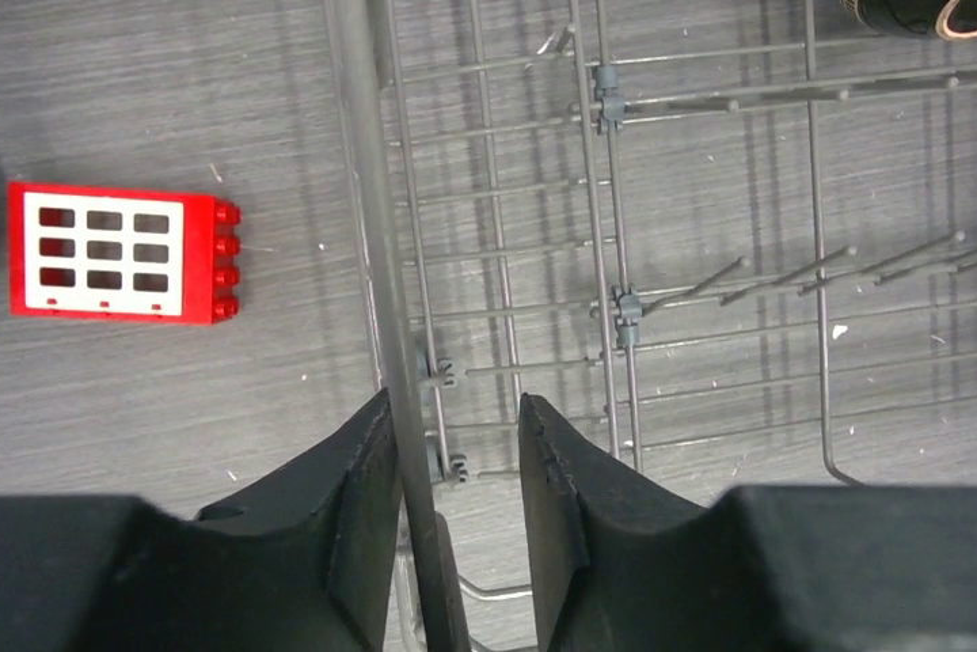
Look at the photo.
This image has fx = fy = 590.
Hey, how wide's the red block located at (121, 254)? 6.3 centimetres
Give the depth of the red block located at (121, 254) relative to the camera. 28.0 centimetres
